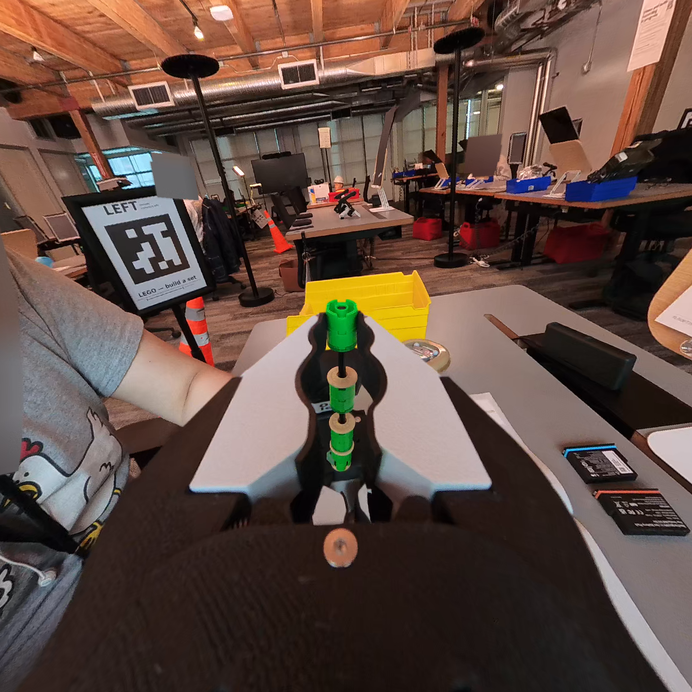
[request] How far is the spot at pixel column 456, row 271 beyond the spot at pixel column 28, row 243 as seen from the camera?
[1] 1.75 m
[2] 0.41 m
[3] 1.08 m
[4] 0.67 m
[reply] [3] 1.08 m
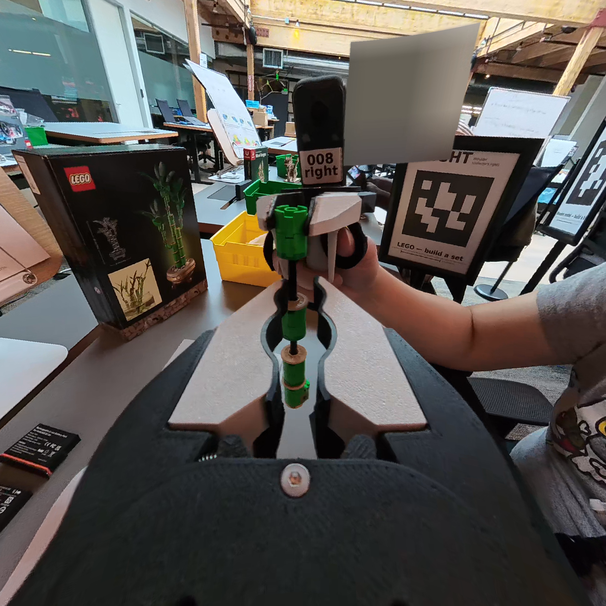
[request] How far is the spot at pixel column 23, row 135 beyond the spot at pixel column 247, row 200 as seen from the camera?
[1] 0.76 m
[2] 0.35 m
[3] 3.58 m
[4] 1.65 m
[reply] [1] 0.76 m
